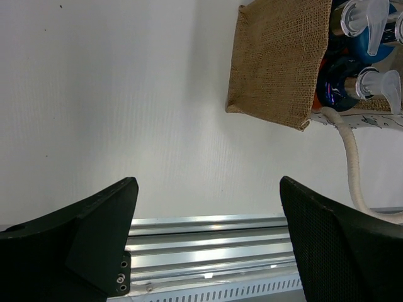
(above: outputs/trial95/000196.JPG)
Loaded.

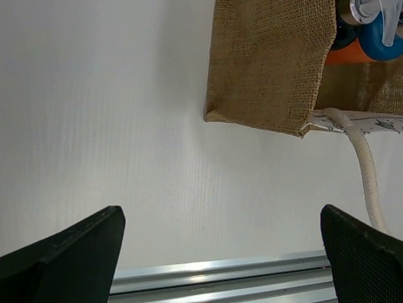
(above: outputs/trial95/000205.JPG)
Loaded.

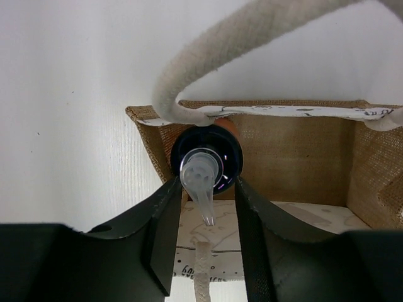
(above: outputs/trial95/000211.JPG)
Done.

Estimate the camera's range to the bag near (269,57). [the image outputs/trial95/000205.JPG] 10.6 inches.
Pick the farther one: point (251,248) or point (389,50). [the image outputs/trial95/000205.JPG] Point (251,248).
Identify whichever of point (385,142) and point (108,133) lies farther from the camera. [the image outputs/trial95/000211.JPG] Point (108,133).
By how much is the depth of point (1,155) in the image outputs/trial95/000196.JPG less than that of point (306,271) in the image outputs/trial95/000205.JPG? 6.9 inches.
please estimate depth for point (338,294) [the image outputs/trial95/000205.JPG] 4.8 inches.
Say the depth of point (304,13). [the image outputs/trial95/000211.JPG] 2.0 inches.
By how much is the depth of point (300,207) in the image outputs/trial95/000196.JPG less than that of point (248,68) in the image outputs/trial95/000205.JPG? 7.1 inches.
